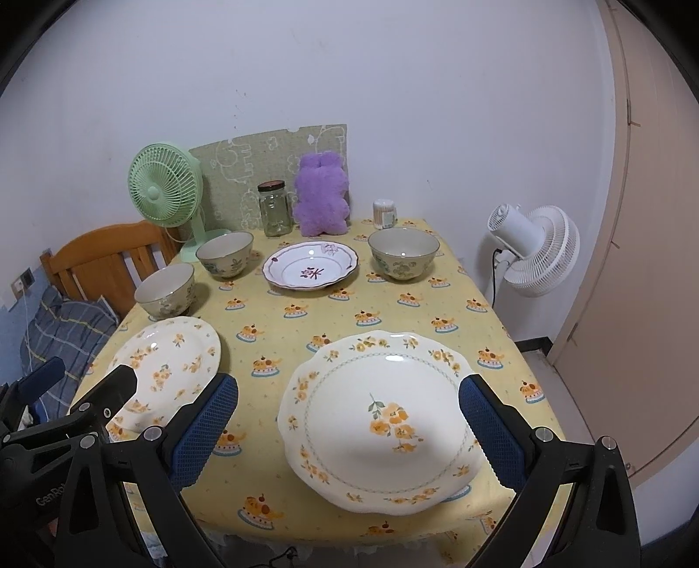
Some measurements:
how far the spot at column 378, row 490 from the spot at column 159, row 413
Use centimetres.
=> 25.2 cm
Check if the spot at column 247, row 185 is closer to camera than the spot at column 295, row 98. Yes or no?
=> No
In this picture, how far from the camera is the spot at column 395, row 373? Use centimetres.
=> 30.7 cm
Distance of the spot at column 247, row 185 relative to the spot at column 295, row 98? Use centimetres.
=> 28.2 cm
